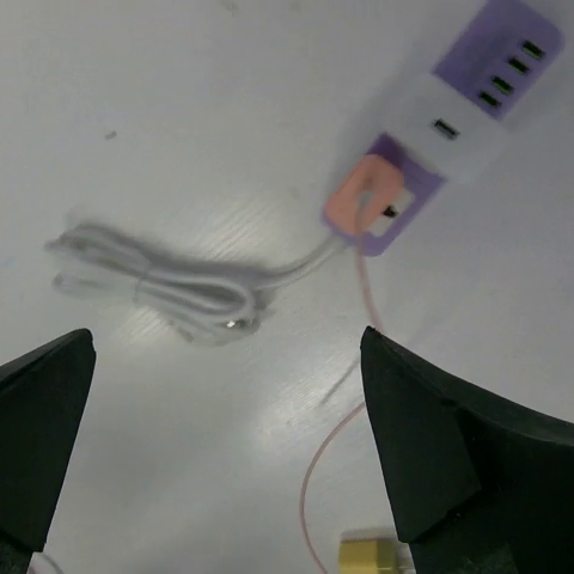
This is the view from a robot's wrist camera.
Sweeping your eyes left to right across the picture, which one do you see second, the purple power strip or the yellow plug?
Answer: The purple power strip
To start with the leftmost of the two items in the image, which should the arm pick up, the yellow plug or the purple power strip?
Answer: The yellow plug
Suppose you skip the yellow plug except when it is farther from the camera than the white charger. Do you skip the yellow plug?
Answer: No
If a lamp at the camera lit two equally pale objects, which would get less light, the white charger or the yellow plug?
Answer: The yellow plug
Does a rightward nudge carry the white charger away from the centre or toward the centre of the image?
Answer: Away from the centre
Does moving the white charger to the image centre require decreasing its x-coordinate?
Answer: Yes
